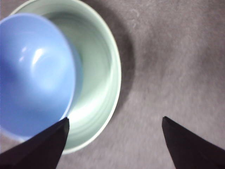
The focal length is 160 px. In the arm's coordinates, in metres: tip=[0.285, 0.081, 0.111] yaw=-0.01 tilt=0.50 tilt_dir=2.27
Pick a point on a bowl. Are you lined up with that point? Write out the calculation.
Bowl: at (34, 74)
Going straight down, the gripper lands at: (137, 108)
Gap right in the image ≈ -0.155 m
Gap up in the image ≈ 0.043 m
Image right, in the arm's axes = (cos(yaw), sin(yaw)) = (cos(-0.01), sin(-0.01)) = (1.000, -0.010)
Image up, in the arm's axes = (-sin(yaw), cos(yaw)) = (0.010, 1.000)
Move = gap right × image right + gap up × image up = -0.155 × (1.000, -0.010) + 0.043 × (0.010, 1.000) = (-0.155, 0.045) m
Target = tip + move = (0.285, 0.081) + (-0.155, 0.045) = (0.130, 0.126) m
Distance to move = √((-0.155)² + 0.045²) = 0.161 m
Lined up (within 0.02 m)? 0.161 ≥ 0.02, so no
